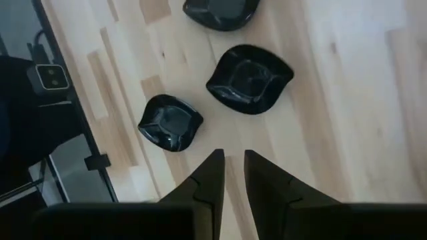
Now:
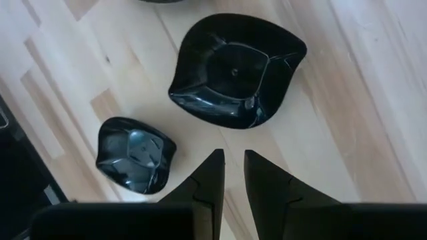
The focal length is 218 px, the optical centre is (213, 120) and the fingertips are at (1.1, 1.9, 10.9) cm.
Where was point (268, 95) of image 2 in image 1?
[268, 96]
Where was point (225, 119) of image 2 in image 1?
[239, 107]
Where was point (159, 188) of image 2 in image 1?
[183, 148]
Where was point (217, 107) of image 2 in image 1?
[236, 98]
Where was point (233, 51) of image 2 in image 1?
[251, 67]
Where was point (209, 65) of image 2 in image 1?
[236, 72]
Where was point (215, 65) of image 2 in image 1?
[239, 73]
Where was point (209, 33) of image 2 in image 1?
[239, 54]
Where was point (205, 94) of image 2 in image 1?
[229, 90]
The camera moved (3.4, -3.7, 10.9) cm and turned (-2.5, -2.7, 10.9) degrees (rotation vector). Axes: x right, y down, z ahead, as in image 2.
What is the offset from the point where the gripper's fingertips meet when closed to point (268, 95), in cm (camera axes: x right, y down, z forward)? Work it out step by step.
Match in image 1: (268, 96)
Lens distortion: small
Without the rotation = (268, 96) rotated by (2.5, 2.7, -10.9) degrees = (273, 75)
Shift in y = 75 - 95 = -20 px
Pixels from centre = 75 - 120 = -45 px
Depth = (focal length * move down - pixels from centre * move ahead) / shift = (218 * (-3.7) - (-45) * 10.9) / (-20) = (-806.6 - (-490.5)) / (-20) = -316.1 / (-20) = 15.8 cm
Right of the camera = (x - centre x) * depth / focal length = (268 - 213) * 15.8 / 218 = 4.0 cm
Down from the camera = (y - centre y) * depth / focal length = (95 - 120) * 15.8 / 218 = -1.8 cm
From the fingertips = (right, down, depth) - fingertips = (4.0, -1.8, 15.8) - (1.1, 1.9, 10.9) = (2.9, -3.7, 4.9) cm
Would closing now pinch that exact spot? no
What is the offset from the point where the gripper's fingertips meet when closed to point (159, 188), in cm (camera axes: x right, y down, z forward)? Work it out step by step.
Match in image 1: (183, 148)
Lens distortion: small
Without the rotation = (183, 148) rotated by (2.5, 2.7, -10.9) degrees = (198, 142)
Shift in y = 142 - 188 = -46 px
Pixels from centre = 142 - 120 = 22 px
Depth = (focal length * move down - pixels from centre * move ahead) / shift = (218 * (-3.7) - 22 * 10.9) / (-46) = (-806.6 - 239.8) / (-46) = -1046.4 / (-46) = 22.7 cm
Right of the camera = (x - centre x) * depth / focal length = (159 - 213) * 22.7 / 218 = -5.6 cm
Down from the camera = (y - centre y) * depth / focal length = (188 - 120) * 22.7 / 218 = 7.1 cm
From the fingertips = (right, down, depth) - fingertips = (-5.6, 7.1, 22.7) - (1.1, 1.9, 10.9) = (-6.7, 5.2, 11.8) cm
Would closing now pinch that exact spot? no
